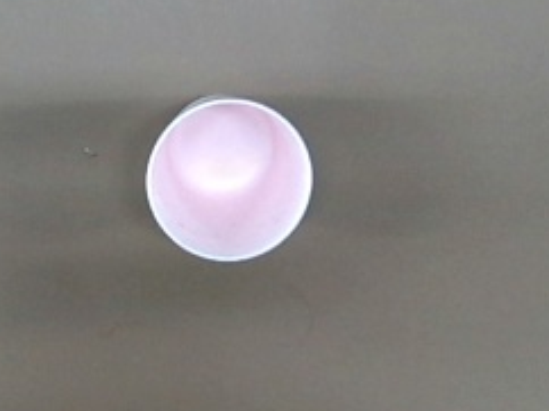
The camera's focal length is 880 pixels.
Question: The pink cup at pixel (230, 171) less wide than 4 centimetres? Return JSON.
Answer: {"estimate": false}

